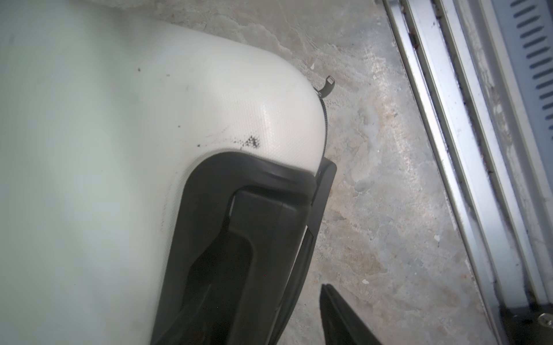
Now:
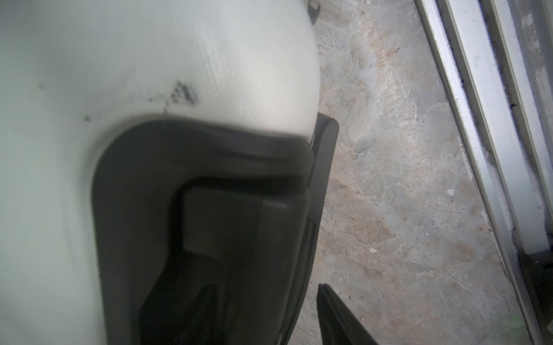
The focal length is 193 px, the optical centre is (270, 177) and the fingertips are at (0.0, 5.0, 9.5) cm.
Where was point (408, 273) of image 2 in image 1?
[397, 310]
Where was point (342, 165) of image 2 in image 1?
[343, 199]
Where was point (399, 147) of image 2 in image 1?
[393, 192]
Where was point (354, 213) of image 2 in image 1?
[350, 243]
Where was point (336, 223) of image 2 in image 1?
[333, 250]
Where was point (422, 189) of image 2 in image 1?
[412, 231]
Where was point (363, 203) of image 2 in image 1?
[359, 236]
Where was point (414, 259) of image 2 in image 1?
[403, 296]
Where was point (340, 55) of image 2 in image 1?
[349, 112]
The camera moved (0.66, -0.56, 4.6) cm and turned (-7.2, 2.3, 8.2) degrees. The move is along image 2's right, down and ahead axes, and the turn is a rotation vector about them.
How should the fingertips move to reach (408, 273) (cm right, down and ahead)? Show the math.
In image 1: (397, 310)
Lens distortion: small, but non-square pixels can throw off triangulation
Depth by eye ≈ 26.6 cm
Right of the camera ≈ 19.1 cm
Down from the camera ≈ 12.4 cm
From the fingertips = (right, down, depth) − fingertips = (19.1, 12.4, 26.6) − (0.0, 5.0, 9.5) = (19.1, 7.4, 17.1) cm
Would the fingertips close on that exact spot? no
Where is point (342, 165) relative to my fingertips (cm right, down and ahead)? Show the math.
In image 1: (343, 199)
Lens distortion: small
Corrected for the turn = (343, 199) rotated by (7.2, -2.3, -8.2) degrees = (335, 165)
Disparity in x = 335 − 342 = -7 px, too small to triangulate
Depth by eye ≈ 24.5 cm
Right of the camera = (x − centre x) × depth / focal length = (342 − 270) × 24.5 / 193 = 9.1 cm
Down from the camera = (y − centre y) × depth / focal length = (165 − 177) × 24.5 / 193 = -1.5 cm
From the fingertips = (right, down, depth) − fingertips = (9.1, -1.5, 24.5) − (0.0, 5.0, 9.5) = (9.1, -6.5, 15.0) cm
Would the fingertips close on that exact spot? no
